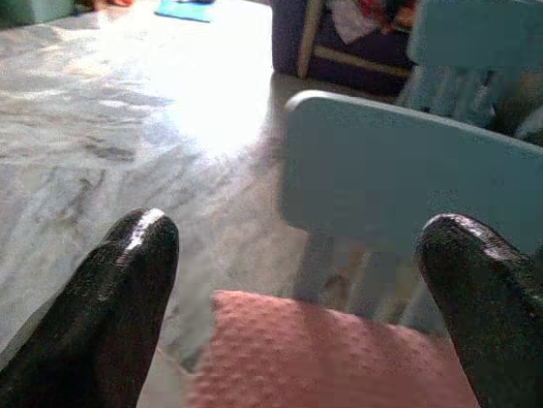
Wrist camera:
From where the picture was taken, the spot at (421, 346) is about 0.56 m away.
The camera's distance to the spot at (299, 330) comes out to 0.55 m.
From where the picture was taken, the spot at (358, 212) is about 0.53 m away.
